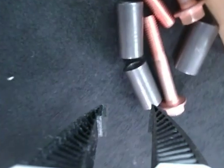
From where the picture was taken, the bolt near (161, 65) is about 142mm away.
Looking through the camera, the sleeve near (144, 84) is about 144mm away.
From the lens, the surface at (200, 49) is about 132mm away.
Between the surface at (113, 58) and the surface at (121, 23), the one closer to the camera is the surface at (121, 23).
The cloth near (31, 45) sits 144mm from the camera.
